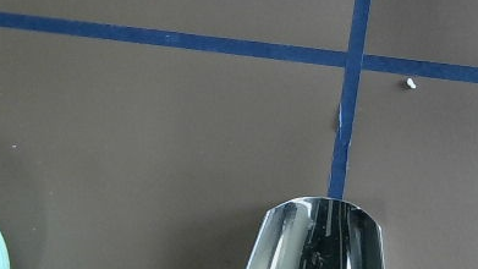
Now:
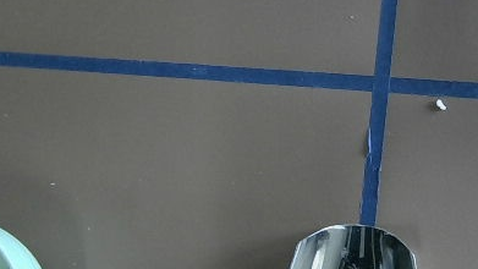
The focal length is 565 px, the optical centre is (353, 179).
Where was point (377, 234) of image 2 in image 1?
[344, 207]
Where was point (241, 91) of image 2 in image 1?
[214, 60]
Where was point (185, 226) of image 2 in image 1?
[151, 194]
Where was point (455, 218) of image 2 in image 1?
[420, 194]
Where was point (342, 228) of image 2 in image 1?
[310, 200]
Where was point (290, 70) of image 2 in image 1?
[264, 42]
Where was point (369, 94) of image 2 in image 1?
[342, 70]
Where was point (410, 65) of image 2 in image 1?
[382, 43]
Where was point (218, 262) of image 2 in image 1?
[184, 230]
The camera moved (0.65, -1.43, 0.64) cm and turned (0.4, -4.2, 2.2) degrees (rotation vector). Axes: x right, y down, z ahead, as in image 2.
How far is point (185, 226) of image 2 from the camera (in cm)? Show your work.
Match in image 1: (151, 194)
Lens distortion: small
With the camera's turn undone = (151, 194) rotated by (-0.4, 4.2, -2.2) degrees = (197, 204)
Shift in y = 204 - 226 = -22 px
Pixels from centre = 204 - 179 = 25 px
Depth = (focal length * move down - pixels from centre * move ahead) / shift = (565 * (-1.43) - 25 * 0.64) / (-22) = (-807.95 - 16) / (-22) = -823.95 / (-22) = 37.5 cm
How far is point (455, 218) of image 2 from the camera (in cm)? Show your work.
Match in image 1: (420, 194)
Lens distortion: small
With the camera's turn undone = (420, 194) rotated by (-0.4, 4.2, -2.2) degrees = (463, 195)
Shift in y = 195 - 218 = -23 px
Pixels from centre = 195 - 179 = 16 px
Depth = (focal length * move down - pixels from centre * move ahead) / shift = (565 * (-1.43) - 16 * 0.64) / (-23) = (-807.95 - 10.24) / (-23) = -818.19 / (-23) = 35.6 cm
